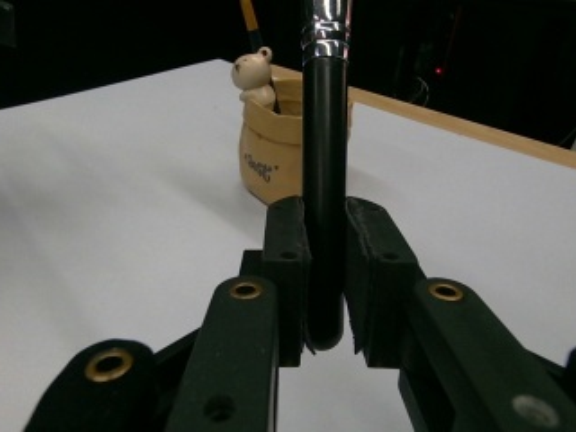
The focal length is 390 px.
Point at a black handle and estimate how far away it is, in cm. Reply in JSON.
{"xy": [323, 162], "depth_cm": 8.6}
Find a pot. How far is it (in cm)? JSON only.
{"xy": [269, 152], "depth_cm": 26.3}
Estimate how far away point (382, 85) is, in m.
1.511
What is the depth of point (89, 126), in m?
0.406
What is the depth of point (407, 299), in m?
0.070
